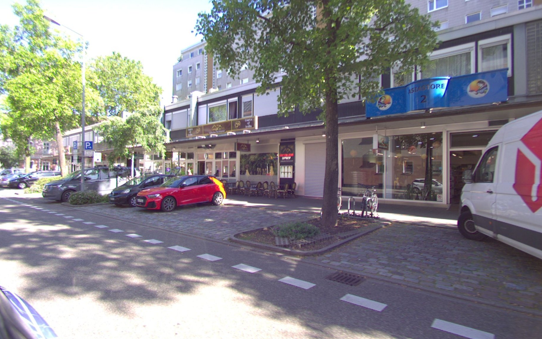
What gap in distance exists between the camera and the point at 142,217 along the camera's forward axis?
34.6 feet

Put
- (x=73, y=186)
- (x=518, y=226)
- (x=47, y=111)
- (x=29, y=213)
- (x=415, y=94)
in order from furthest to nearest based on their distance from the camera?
(x=47, y=111) → (x=73, y=186) → (x=29, y=213) → (x=415, y=94) → (x=518, y=226)

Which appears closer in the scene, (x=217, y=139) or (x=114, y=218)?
(x=114, y=218)

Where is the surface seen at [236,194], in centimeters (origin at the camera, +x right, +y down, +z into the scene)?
(-227, 160, 1907)

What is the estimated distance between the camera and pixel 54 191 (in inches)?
596

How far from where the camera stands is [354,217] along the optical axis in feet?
31.2

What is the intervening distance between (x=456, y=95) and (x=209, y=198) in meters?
10.3

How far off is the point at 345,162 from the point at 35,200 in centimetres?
1858

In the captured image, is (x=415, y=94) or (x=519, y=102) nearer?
(x=519, y=102)

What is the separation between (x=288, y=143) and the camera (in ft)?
56.8

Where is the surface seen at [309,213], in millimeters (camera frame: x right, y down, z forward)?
(1437, 1577, 11034)

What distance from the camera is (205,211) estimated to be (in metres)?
11.8

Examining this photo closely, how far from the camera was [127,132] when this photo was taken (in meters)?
15.6

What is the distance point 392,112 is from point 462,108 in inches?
115

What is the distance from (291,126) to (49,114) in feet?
59.9

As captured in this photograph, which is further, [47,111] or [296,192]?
[47,111]

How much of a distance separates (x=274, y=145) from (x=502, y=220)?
519 inches

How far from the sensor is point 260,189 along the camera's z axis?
1791 cm

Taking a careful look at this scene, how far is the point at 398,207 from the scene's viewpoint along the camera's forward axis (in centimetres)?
1219

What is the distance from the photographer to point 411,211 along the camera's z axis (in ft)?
36.4

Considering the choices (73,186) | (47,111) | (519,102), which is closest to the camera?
(519,102)

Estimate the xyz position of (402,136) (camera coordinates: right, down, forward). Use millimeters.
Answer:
(6302, -1553, 14301)

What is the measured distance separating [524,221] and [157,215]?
409 inches
